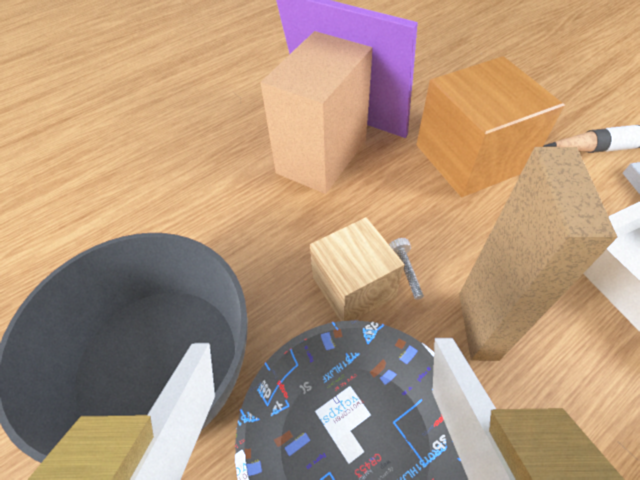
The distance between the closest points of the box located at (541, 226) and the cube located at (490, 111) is 7.9 cm.
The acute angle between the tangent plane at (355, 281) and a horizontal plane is 0°.
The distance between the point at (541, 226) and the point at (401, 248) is 12.1 cm.
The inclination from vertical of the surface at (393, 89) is 12°.
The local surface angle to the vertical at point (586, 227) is 90°.
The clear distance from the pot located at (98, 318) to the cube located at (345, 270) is 4.7 cm.
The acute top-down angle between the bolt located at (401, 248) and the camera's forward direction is 10°.
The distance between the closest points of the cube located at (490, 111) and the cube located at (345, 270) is 8.8 cm.
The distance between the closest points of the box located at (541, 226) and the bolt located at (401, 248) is 2.4 cm.
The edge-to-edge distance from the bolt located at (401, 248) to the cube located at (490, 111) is 6.2 cm.
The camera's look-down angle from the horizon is 55°.
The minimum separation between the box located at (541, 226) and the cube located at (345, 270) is 3.9 cm.
